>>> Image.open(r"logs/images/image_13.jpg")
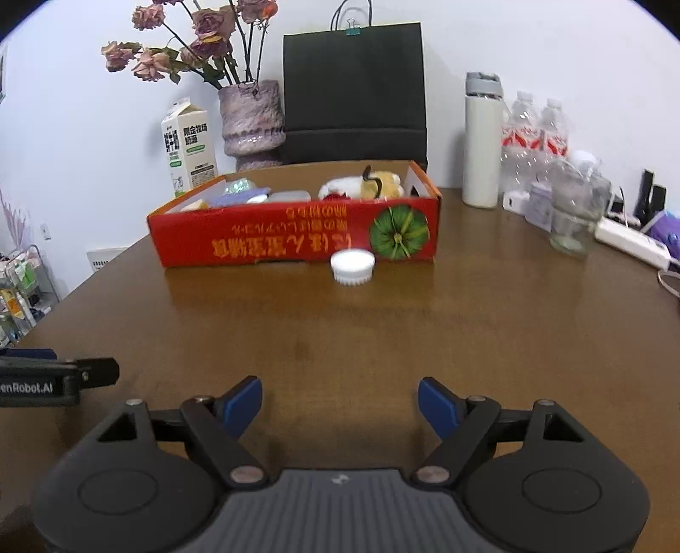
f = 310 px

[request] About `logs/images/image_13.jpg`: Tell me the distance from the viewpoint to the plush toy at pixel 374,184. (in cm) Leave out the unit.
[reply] 39.8
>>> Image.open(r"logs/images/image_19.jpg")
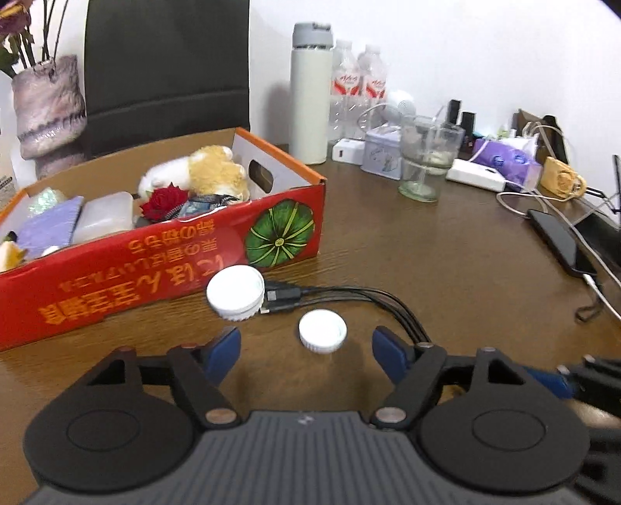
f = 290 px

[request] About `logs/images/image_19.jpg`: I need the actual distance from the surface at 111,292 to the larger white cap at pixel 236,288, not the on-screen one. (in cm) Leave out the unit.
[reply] 9.0
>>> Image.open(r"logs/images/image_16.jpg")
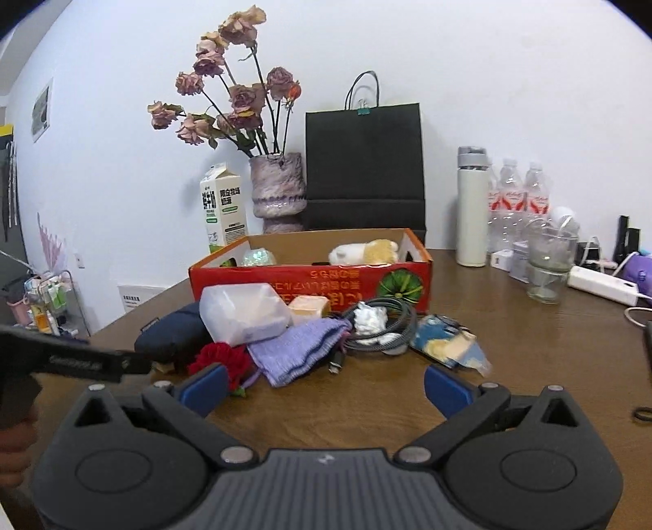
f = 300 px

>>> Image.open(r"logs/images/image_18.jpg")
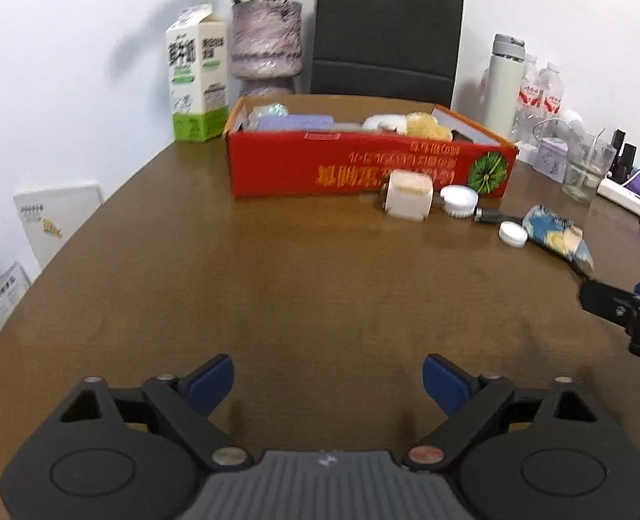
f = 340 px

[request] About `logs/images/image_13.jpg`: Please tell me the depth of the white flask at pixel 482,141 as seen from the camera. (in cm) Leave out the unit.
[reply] 40.9
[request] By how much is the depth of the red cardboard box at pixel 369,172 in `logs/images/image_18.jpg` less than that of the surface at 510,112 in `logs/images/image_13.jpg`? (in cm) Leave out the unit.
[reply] 12.9
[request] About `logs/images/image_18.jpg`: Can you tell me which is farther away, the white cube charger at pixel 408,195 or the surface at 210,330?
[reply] white cube charger at pixel 408,195
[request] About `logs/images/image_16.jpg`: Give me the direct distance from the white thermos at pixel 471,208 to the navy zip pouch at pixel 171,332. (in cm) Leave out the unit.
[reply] 51.7
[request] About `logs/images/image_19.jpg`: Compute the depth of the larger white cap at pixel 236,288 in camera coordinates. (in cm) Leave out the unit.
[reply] 19.1
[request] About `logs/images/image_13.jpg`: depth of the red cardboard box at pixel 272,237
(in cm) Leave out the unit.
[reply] 30.8
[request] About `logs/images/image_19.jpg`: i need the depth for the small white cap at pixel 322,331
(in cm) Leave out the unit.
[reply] 17.7
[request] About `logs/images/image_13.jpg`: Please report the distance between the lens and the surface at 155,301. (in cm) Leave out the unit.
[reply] 28.7
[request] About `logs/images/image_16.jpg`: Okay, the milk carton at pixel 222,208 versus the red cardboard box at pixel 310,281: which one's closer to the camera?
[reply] red cardboard box
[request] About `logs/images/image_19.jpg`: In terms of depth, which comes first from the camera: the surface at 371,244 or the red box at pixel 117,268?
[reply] red box at pixel 117,268
